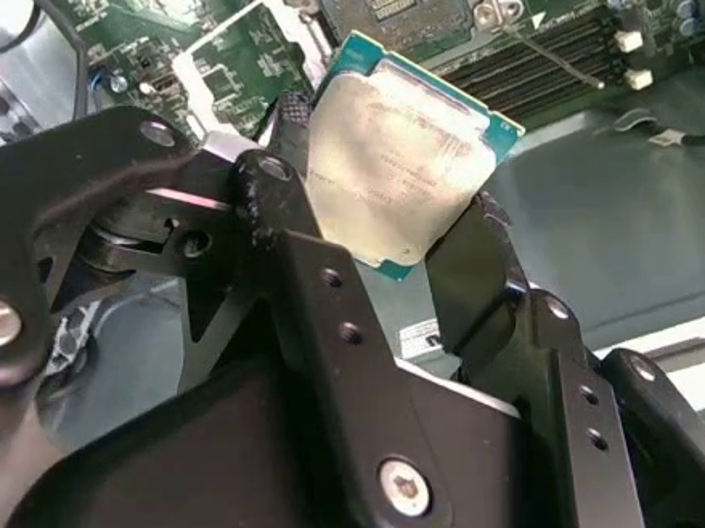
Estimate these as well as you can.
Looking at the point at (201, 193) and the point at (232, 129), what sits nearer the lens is the point at (201, 193).
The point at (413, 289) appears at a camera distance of 27.6 centimeters.
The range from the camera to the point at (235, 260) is 11.1 centimeters.
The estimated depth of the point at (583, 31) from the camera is 28.0 centimeters.
